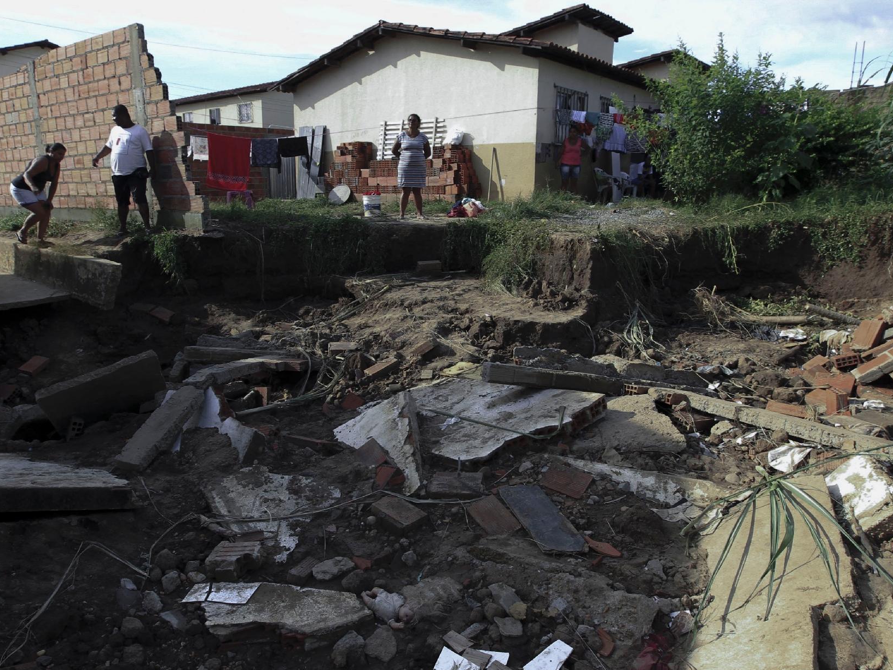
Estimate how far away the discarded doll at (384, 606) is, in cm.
270.9
